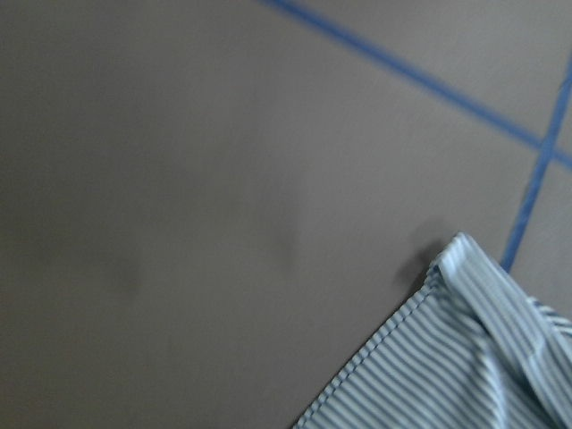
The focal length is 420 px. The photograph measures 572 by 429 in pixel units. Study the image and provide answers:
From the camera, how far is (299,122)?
0.266 metres

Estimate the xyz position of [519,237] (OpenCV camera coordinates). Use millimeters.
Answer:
(163, 14, 290)

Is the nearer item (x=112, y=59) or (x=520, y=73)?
(x=112, y=59)

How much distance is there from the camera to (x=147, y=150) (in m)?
0.246

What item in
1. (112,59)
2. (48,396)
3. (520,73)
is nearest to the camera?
(48,396)

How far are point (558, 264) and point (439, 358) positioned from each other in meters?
0.116

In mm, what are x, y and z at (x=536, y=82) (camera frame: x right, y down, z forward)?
(184, -99, 304)

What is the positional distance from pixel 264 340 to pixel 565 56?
303 mm

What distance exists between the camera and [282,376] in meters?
0.252

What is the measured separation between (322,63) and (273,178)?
0.083 m

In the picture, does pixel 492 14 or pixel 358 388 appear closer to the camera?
pixel 358 388

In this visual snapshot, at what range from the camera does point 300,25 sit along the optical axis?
0.272 metres

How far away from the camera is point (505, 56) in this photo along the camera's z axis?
30.1 centimetres

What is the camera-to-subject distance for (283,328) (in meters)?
0.255

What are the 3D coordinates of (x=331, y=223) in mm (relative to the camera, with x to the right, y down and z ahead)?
(29, 4, 266)

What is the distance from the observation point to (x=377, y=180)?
274mm

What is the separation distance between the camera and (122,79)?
0.816ft

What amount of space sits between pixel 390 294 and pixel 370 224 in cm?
4.7

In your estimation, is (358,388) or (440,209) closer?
(358,388)

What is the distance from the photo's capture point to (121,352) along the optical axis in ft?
0.767

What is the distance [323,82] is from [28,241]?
19.9 centimetres

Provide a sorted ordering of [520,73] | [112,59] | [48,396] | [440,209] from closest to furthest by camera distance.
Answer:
1. [48,396]
2. [112,59]
3. [440,209]
4. [520,73]

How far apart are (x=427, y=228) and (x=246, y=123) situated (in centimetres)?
13.7
